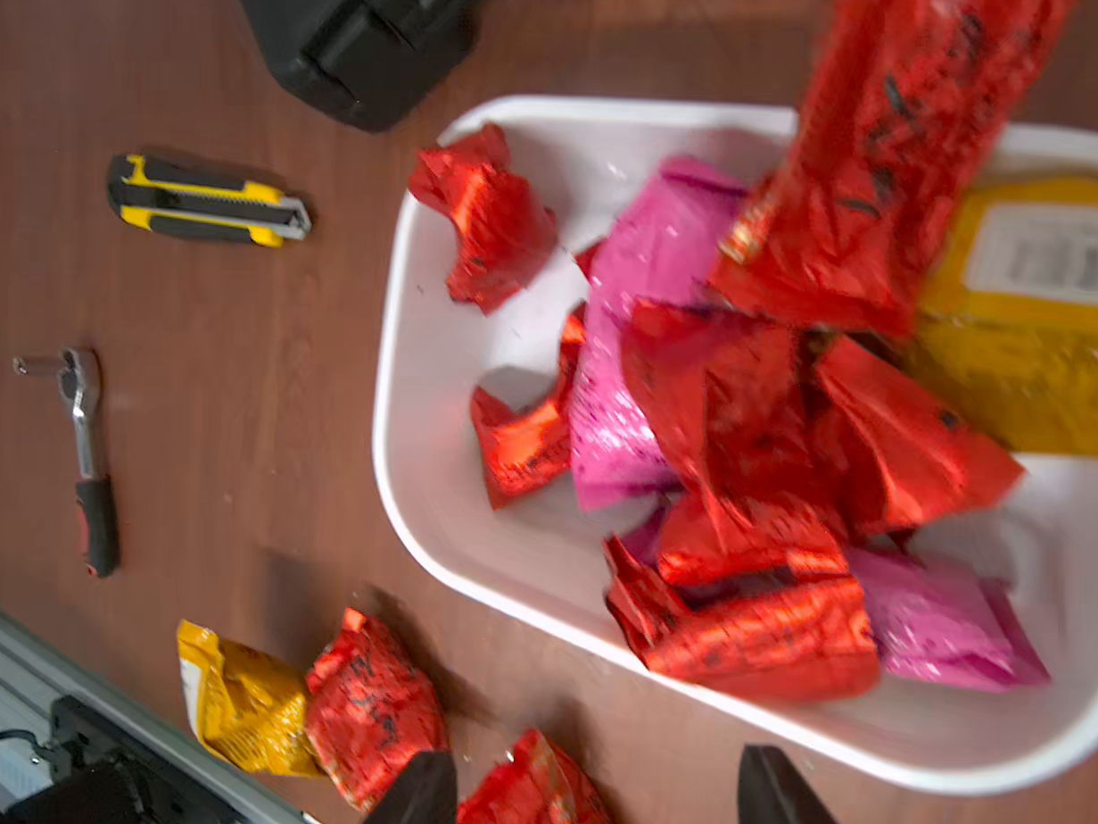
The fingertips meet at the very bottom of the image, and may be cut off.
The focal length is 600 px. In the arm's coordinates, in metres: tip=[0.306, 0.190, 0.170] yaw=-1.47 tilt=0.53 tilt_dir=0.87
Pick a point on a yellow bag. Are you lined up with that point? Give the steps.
Yellow bag: at (1071, 317)
Going straight down, the gripper lands at: (715, 613)
Error right in the picture ~ 0.079 m
Error up in the picture ~ 0.073 m
Picture right, in the arm's axes = (cos(yaw), sin(yaw)) = (cos(-1.47), sin(-1.47)) = (0.101, -0.995)
Picture up, in the arm's axes = (-sin(yaw), cos(yaw)) = (0.995, 0.101)
Move = error right * picture right + error up * picture up = 0.079 * (0.101, -0.995) + 0.073 * (0.995, 0.101) = (0.081, -0.071) m
New position = tip + move = (0.306, 0.190) + (0.081, -0.071) = (0.387, 0.119) m
Distance to move = sqrt(0.081**2 + (-0.071)**2) = 0.108 m
Lined up (within 0.02 m)? 0.108 >= 0.02, so no
